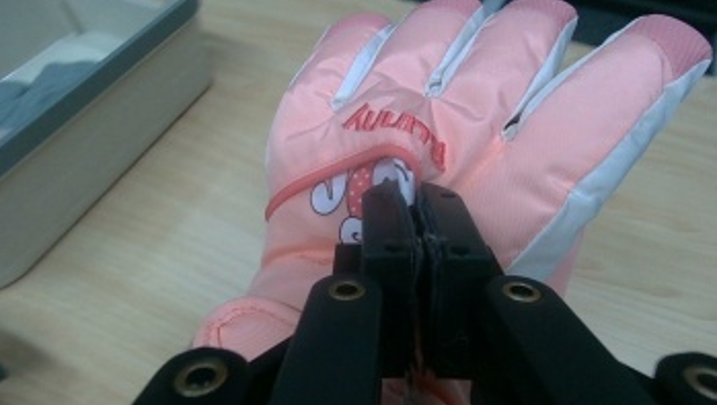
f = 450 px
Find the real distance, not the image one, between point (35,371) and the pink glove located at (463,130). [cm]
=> About 27.4 cm, straight-line.
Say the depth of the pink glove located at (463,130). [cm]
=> Maybe 13.7 cm.
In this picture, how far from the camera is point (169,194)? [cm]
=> About 32.9 cm from the camera.
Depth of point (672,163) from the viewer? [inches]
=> 13.7 in from the camera.
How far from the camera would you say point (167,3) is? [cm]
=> The camera is 37.0 cm from point (167,3).
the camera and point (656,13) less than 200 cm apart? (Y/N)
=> Y.
